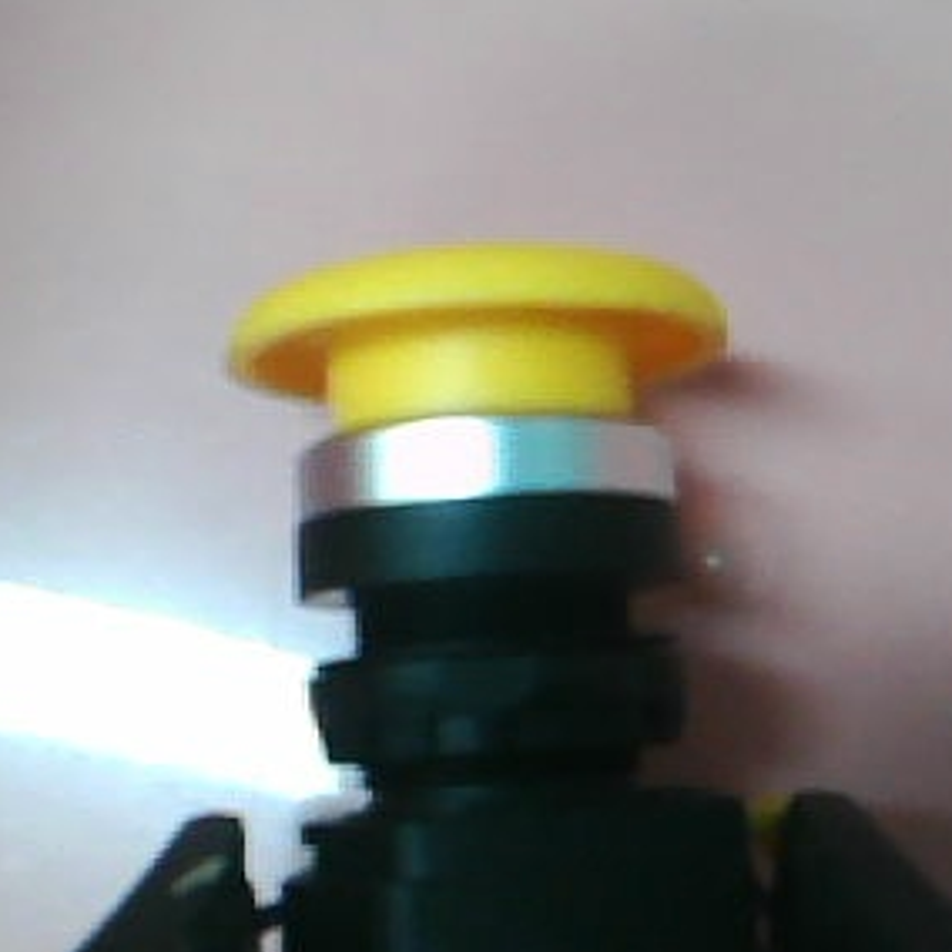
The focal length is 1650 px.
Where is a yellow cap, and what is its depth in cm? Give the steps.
Position in the image: (494, 330)
Endpoints: (231, 345), (727, 320)
Size in the image = √((727 - 231)² + (345 - 320)²) = 497 px
Actual size ≈ 3.5 cm
Distance = focal length × actual size / size in the image = 1650 × 3.5 / 497 = 11.6 cm
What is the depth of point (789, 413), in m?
0.154
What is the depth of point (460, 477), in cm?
10.9
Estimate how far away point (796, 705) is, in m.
0.149
